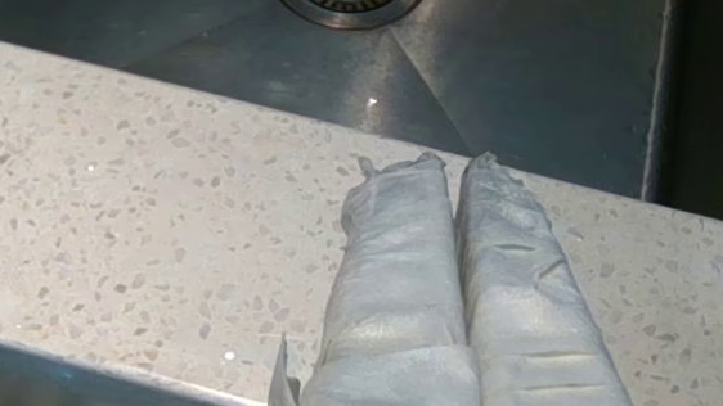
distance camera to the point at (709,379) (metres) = 0.242
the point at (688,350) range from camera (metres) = 0.246
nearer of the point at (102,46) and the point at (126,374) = point at (126,374)
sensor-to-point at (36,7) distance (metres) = 0.587
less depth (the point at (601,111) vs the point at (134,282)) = point at (134,282)
